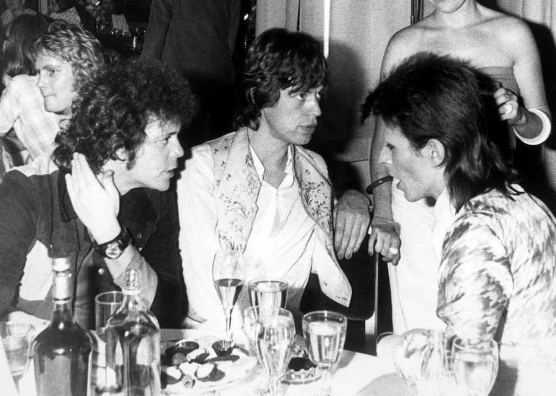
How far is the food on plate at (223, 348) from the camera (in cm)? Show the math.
Edges: (211, 347), (234, 347)
Physical size: about 4.1 cm
Size in the image = 234 - 211 = 23 px
Focal length: about 610 px
Depth = focal length * physical size / size in the image = 610 * 4.1 / 23 = 108.7 cm
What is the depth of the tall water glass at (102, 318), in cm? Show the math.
Edges: (109, 291), (105, 391)
Physical size: about 17.6 cm
Size in the image = sqrt((109 - 105)^2 + (391 - 291)^2) = 100 px
Depth = focal length * physical size / size in the image = 610 * 17.6 / 100 = 107.4 cm
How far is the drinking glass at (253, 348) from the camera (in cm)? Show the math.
Edges: (257, 306), (257, 394)
Physical size: about 14.3 cm
Size in the image = 394 - 306 = 88 px
Depth = focal length * physical size / size in the image = 610 * 14.3 / 88 = 99.1 cm
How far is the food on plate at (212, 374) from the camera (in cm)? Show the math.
Edges: (194, 374), (225, 373)
Physical size: about 5.0 cm
Size in the image = sqrt((225 - 194)^2 + (374 - 373)^2) = 31 px
Depth = focal length * physical size / size in the image = 610 * 5.0 / 31 = 98.4 cm
